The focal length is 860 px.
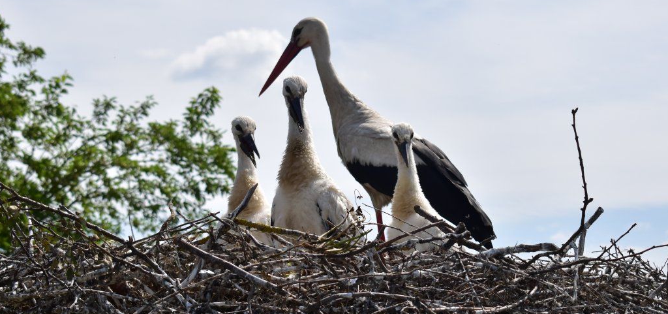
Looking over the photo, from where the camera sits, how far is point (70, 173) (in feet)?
44.9

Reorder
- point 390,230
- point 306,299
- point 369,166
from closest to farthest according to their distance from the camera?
1. point 306,299
2. point 390,230
3. point 369,166

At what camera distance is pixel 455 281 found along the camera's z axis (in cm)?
364

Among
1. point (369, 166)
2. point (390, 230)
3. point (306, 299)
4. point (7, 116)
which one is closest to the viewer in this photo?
point (306, 299)

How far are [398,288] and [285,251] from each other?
51 centimetres

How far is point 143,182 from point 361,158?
283 inches

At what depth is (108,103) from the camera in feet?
47.1

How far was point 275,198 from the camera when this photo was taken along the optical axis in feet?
17.9

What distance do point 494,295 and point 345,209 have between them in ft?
5.17

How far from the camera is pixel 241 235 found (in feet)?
12.1

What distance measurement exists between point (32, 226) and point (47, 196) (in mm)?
10330

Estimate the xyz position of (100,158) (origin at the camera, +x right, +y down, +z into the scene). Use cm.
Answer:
(-375, 3, 1395)

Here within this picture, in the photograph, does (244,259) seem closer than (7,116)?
Yes

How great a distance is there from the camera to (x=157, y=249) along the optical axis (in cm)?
375

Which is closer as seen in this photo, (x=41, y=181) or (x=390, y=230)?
(x=390, y=230)

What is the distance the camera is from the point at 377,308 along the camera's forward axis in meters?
3.47

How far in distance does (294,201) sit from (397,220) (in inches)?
27.4

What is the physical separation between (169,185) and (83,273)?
10177 millimetres

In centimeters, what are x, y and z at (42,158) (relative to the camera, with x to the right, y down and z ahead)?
(-465, 3, 1388)

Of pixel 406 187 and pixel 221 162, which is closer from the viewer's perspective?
pixel 406 187

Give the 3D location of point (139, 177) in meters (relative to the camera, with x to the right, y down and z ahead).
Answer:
(-3.13, 0.32, 13.94)

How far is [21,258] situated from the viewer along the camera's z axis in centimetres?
403

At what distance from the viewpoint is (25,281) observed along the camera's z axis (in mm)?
3989
